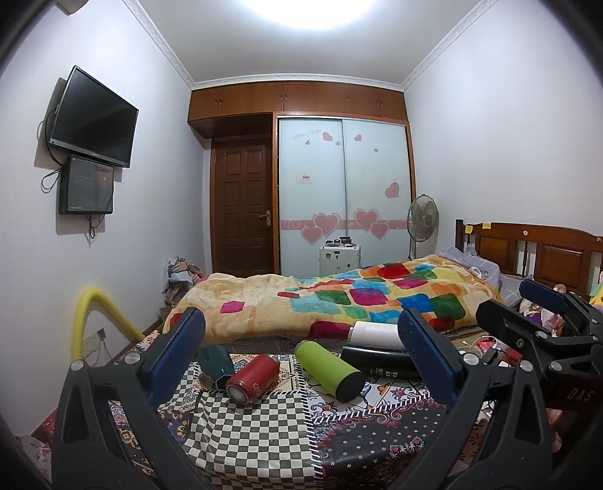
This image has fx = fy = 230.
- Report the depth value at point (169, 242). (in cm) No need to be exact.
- 196cm.
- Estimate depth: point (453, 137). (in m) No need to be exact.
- Its depth is about 1.54m.
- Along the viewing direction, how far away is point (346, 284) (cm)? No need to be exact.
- About 111cm from the camera.
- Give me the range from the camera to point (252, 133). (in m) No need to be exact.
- It's roughly 2.78m from the lens.
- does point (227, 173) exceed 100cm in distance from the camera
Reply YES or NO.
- YES.
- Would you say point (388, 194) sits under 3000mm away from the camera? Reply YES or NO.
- YES.
